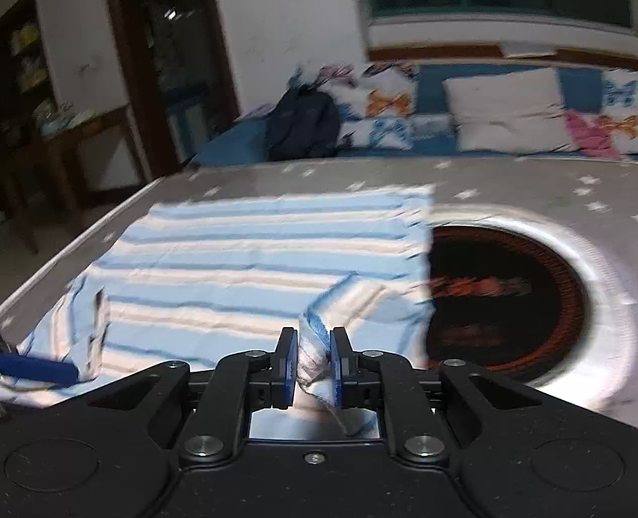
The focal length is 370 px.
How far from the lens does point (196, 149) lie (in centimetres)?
332.0

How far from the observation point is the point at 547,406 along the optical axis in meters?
0.063

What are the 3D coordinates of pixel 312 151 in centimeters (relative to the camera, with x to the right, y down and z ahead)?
(-2.7, -44.4, 152.1)

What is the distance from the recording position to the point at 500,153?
1423 millimetres

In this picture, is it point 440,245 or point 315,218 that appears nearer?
point 440,245

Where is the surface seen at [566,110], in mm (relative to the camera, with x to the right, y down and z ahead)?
(1205, -706, 1427)

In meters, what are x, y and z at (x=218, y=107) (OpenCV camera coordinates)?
(-1.056, -1.591, 3.647)

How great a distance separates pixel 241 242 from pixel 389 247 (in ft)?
0.547

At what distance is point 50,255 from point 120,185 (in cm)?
80.7

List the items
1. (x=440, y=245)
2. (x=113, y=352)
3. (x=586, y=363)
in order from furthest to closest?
(x=440, y=245), (x=113, y=352), (x=586, y=363)

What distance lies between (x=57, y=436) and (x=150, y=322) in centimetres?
28.8

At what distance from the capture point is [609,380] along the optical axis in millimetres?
188

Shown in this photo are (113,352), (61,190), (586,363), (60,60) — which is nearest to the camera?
(586,363)

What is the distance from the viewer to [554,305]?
26.6 centimetres

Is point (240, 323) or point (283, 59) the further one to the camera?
point (283, 59)

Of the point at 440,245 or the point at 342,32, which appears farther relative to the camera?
the point at 342,32

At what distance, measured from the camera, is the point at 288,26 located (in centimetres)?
176.0

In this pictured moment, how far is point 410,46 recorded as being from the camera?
183.5cm

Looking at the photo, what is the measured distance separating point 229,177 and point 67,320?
1.336ft

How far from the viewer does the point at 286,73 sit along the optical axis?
1916mm

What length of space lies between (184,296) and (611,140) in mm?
1846

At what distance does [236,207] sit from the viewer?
51.1cm

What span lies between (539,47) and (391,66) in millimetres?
939
